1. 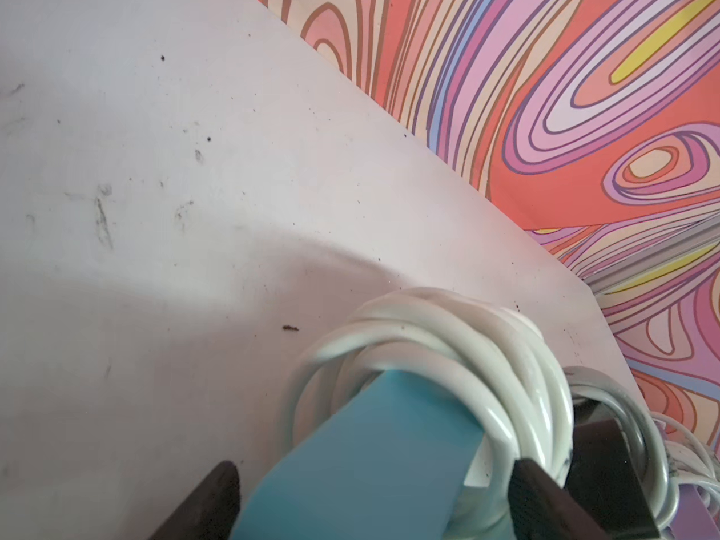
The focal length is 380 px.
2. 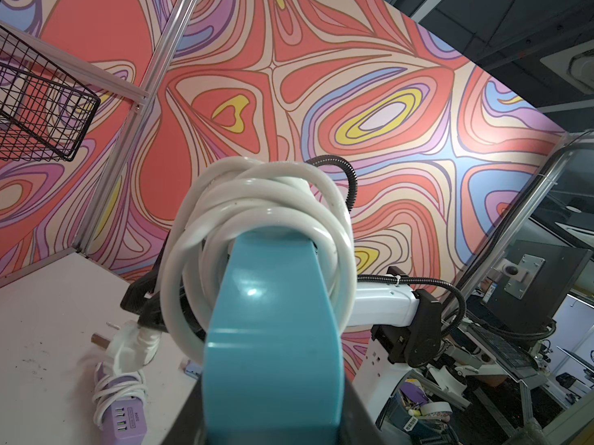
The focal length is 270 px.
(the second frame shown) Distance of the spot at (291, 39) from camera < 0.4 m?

no

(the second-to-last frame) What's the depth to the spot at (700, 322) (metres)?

0.658 m

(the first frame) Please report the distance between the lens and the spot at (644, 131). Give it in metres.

0.485 m

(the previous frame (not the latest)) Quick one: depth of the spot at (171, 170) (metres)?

0.148 m

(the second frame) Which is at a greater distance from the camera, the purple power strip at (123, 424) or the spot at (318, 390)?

the purple power strip at (123, 424)

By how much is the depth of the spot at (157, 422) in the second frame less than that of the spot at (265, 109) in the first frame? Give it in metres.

0.149 m

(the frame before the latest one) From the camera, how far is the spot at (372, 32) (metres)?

0.335 m

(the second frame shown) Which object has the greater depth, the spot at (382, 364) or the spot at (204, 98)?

the spot at (204, 98)

